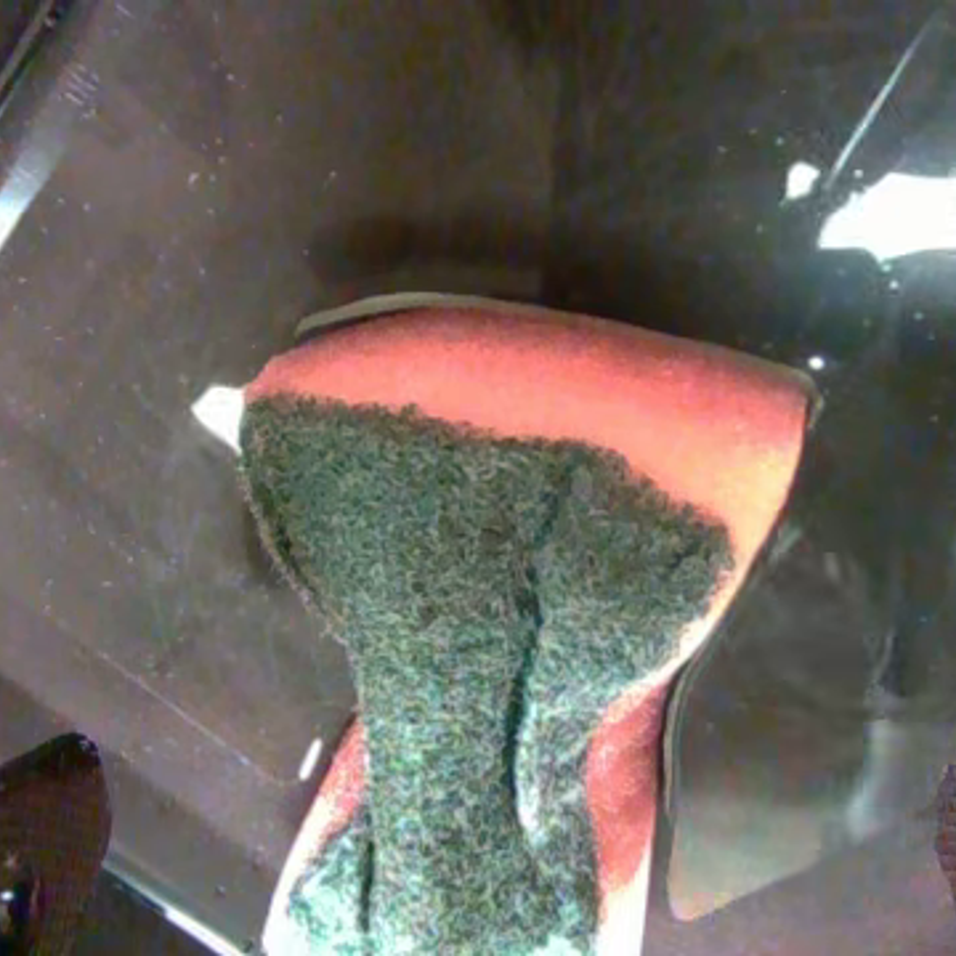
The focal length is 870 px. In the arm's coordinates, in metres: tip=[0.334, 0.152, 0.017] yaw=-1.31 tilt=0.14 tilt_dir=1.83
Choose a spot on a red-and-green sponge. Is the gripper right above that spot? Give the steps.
Red-and-green sponge: pixel (500, 585)
Going straight down, the gripper lands at: (520, 787)
Offset right in the image ≈ -0.001 m
Offset up in the image ≈ 0.029 m
Image right, in the arm's axes = (cos(yaw), sin(yaw)) = (cos(-1.31), sin(-1.31)) = (0.258, -0.966)
Image up, in the arm's axes = (-sin(yaw), cos(yaw)) = (0.966, 0.258)
Move = offset right × image right + offset up × image up = -0.001 × (0.258, -0.966) + 0.029 × (0.966, 0.258) = (0.028, 0.008) m
Goal = tip + move = (0.334, 0.152) + (0.028, 0.008) = (0.362, 0.160) m
Distance to move = √(0.028² + 0.008²) = 0.029 m
Lined up (within 0.02 m)? 0.029 ≥ 0.02, so no
